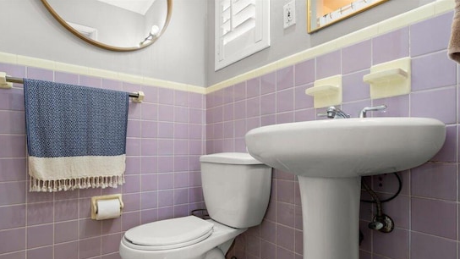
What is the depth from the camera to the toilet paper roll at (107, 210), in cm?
137.4
